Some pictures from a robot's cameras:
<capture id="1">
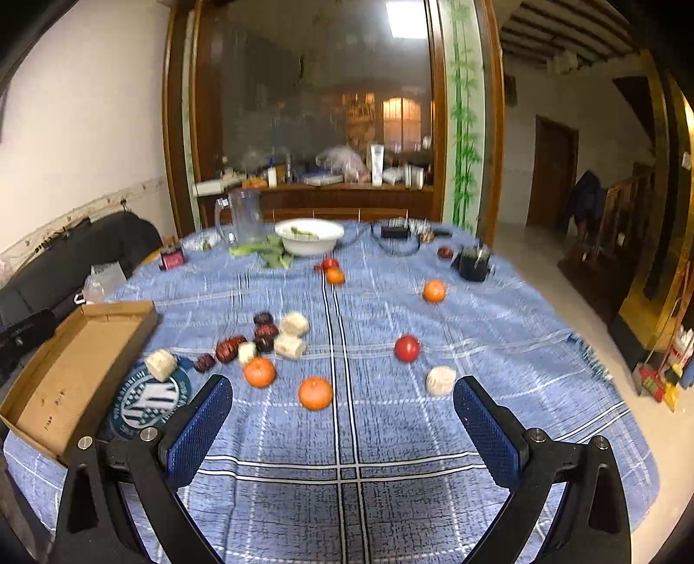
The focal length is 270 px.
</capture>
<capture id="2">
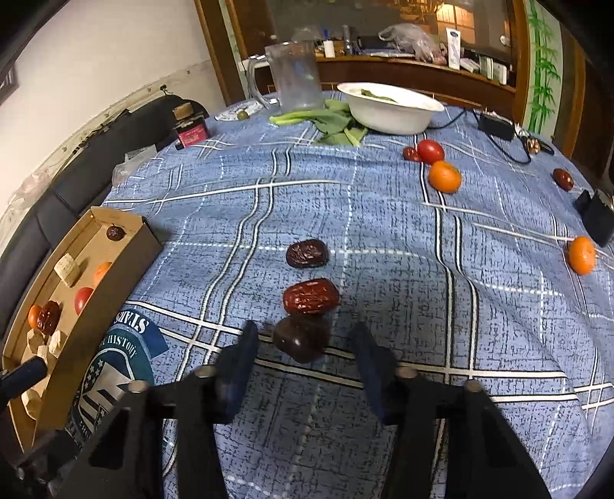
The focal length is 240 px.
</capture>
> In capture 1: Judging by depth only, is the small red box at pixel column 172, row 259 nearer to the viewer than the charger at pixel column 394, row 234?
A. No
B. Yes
B
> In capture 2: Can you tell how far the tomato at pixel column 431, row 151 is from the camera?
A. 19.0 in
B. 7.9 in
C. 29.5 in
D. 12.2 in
B
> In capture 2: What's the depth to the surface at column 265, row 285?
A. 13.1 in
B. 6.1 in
B
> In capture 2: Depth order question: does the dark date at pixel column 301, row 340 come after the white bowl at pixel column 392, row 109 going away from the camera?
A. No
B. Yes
A
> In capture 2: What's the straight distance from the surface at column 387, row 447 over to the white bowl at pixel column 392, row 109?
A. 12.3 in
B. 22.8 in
A
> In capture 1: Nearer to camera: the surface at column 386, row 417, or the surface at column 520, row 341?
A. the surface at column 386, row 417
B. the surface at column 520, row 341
A
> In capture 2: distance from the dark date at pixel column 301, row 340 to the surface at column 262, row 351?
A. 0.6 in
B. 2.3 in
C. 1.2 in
C
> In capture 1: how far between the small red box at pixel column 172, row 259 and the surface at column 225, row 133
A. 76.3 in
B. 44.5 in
B
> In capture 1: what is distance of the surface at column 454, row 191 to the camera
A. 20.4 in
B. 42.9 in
B
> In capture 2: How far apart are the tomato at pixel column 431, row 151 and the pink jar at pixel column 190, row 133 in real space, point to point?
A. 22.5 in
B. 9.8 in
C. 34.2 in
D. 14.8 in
D
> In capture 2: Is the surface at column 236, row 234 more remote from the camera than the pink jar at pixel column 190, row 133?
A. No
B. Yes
A
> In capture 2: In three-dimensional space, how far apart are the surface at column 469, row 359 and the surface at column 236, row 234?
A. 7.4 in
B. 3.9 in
A
